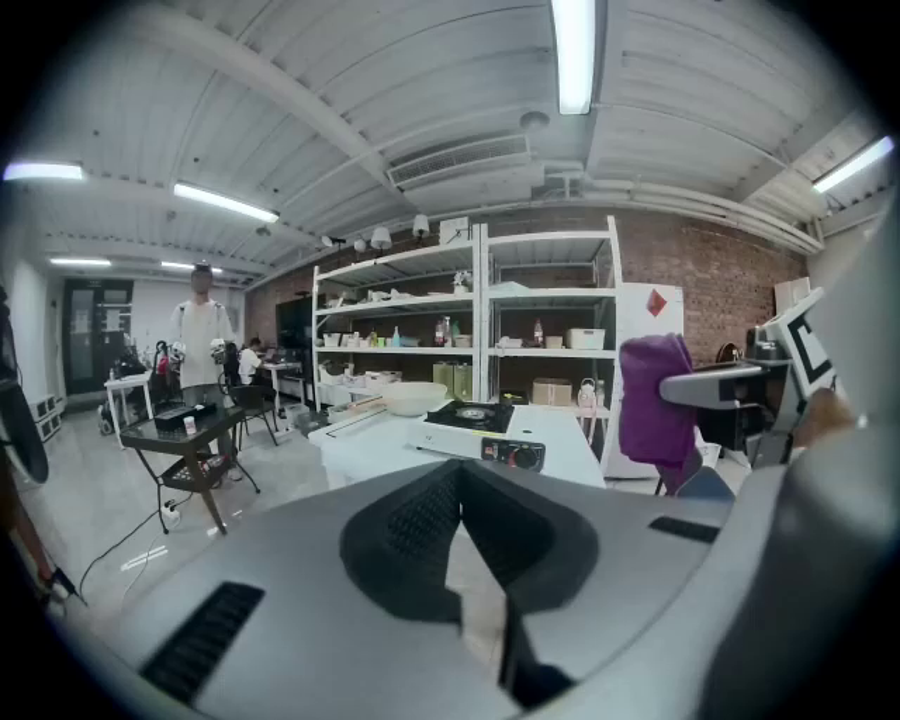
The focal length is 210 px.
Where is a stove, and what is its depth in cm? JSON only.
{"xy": [457, 428], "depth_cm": 50.0}
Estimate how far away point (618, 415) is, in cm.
128.8
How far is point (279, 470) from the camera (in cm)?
148.0
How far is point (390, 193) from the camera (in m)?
2.172
